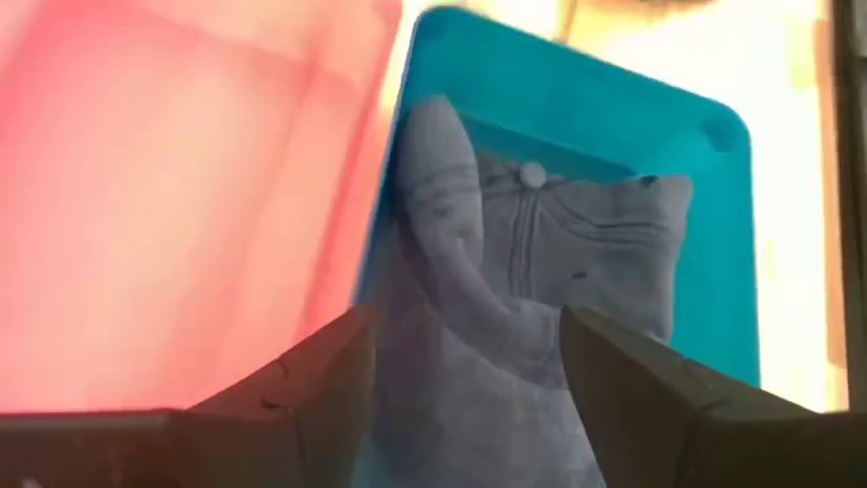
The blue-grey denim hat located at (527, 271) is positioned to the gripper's right.
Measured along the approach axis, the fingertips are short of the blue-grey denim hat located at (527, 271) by 11.7 centimetres.
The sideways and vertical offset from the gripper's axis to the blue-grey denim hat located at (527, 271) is 4.0 centimetres to the right and 3.9 centimetres down.
